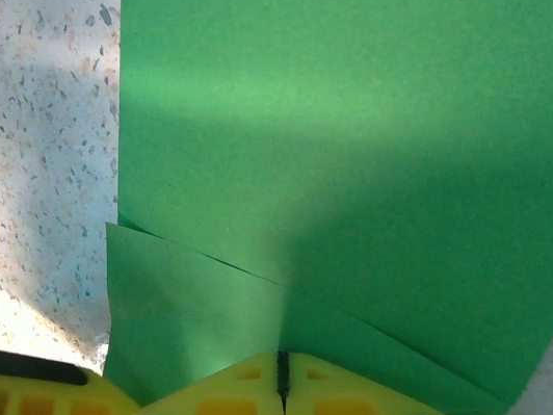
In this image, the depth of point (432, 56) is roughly 0.064 m.
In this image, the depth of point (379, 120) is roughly 0.071 m.
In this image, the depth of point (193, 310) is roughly 0.103 m.
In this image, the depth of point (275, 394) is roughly 0.069 m.
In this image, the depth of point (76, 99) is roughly 0.111 m.
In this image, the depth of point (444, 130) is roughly 0.066 m.
